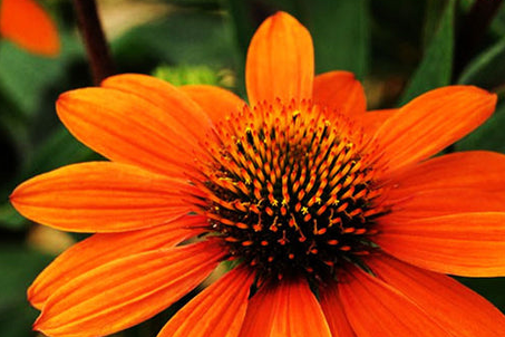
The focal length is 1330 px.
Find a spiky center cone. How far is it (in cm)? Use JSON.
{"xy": [290, 191], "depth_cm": 21.4}
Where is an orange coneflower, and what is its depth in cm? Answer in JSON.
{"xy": [289, 249], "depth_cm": 21.1}
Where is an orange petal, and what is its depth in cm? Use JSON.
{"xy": [477, 242], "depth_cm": 19.9}
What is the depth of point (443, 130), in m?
0.206
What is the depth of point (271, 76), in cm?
21.9
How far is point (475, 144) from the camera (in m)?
0.237
